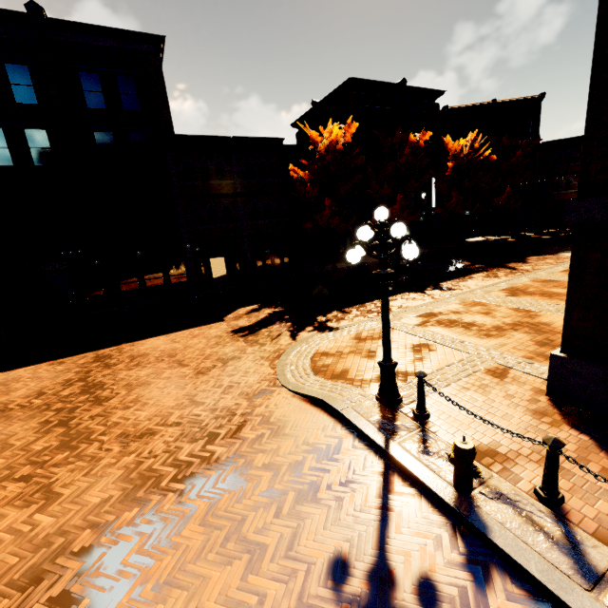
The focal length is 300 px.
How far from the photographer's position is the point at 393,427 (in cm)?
529

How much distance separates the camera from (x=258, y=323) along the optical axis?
12547mm

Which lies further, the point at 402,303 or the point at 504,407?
the point at 402,303

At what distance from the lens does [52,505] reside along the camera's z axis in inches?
181

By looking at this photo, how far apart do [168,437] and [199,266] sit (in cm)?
1645

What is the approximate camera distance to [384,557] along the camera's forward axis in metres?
3.42

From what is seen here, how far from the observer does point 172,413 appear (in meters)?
6.70

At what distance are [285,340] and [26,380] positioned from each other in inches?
317

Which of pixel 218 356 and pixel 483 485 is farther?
pixel 218 356

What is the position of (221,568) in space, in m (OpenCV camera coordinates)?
(-0.94, 3.03, 3.48)

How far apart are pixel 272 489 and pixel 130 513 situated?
2.02 m

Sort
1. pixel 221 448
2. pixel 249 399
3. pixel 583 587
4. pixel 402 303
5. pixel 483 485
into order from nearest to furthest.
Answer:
pixel 583 587, pixel 483 485, pixel 221 448, pixel 249 399, pixel 402 303

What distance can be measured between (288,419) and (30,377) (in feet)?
29.4

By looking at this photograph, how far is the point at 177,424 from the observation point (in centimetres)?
630

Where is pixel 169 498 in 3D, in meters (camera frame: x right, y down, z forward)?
(-1.99, 2.88, 4.50)

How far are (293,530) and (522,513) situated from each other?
2757 mm

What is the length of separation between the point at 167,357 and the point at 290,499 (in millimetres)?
7169

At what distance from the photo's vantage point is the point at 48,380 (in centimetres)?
918

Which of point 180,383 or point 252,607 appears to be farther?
point 180,383

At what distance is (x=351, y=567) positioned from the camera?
3350 millimetres

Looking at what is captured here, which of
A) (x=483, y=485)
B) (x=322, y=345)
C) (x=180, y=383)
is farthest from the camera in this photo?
(x=322, y=345)

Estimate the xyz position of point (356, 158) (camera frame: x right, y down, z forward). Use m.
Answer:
(3.65, -10.10, 21.05)

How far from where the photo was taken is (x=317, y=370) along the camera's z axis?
789cm
